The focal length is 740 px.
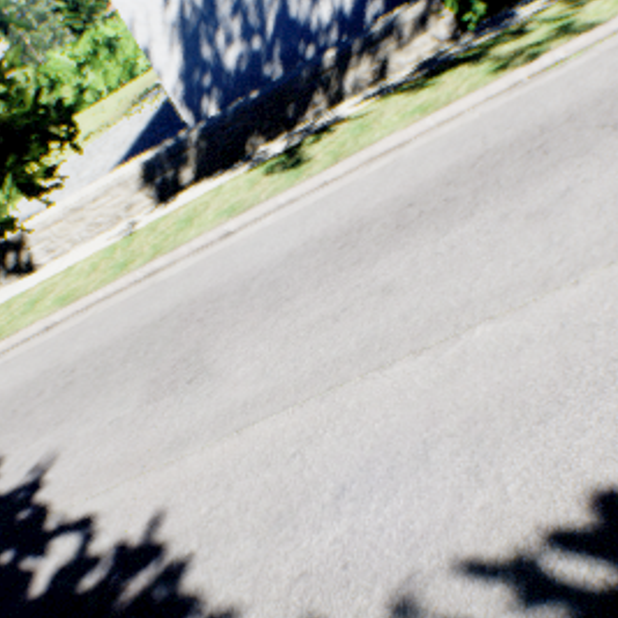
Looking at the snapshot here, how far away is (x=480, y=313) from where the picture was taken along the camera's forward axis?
194 inches

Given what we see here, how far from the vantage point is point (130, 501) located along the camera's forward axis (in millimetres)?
5152

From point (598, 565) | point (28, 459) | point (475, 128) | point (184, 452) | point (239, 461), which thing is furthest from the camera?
point (475, 128)

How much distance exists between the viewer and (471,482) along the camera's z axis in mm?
3676

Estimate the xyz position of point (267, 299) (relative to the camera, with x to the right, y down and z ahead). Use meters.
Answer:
(-0.39, -0.06, 6.92)

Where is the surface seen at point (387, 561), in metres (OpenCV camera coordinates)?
(0.38, 1.23, 3.51)

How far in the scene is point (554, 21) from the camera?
366 inches

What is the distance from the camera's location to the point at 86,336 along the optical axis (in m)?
8.75

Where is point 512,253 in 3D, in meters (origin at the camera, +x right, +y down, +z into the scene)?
(1.47, -0.38, 5.36)

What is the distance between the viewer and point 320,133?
10609mm

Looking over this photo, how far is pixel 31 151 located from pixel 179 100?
3.31 meters

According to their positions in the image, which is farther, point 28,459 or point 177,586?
point 28,459

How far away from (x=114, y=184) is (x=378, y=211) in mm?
6064

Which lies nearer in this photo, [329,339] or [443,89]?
[329,339]

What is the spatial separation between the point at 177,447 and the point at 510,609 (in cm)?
308

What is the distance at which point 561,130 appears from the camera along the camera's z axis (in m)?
6.75

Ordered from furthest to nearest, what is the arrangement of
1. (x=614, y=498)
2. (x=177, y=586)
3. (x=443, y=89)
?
1. (x=443, y=89)
2. (x=177, y=586)
3. (x=614, y=498)

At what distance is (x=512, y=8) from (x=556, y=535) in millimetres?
9614

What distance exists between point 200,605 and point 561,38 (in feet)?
24.5

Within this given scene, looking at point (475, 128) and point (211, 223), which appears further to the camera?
point (211, 223)

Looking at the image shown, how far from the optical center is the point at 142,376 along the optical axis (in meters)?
6.92

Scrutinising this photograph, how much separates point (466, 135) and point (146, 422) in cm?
446

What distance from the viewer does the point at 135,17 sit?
14237 mm
